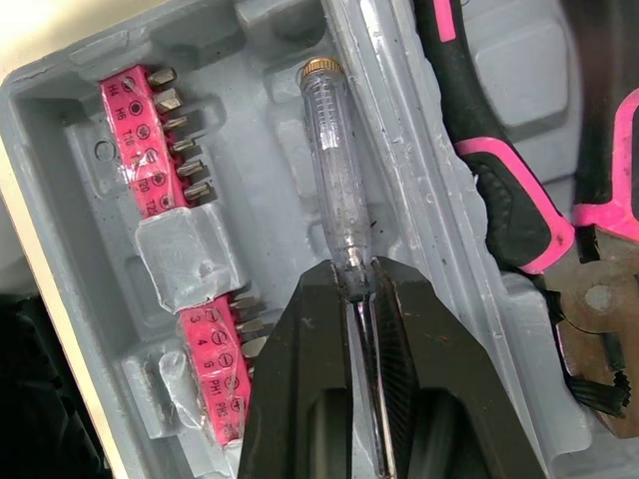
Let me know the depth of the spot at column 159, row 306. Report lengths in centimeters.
13.8
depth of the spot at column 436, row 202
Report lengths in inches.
4.5
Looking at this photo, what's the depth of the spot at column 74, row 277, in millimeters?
129
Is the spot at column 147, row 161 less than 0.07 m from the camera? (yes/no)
No.
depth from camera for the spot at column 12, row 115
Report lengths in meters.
0.125
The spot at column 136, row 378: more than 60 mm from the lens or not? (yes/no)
Yes.
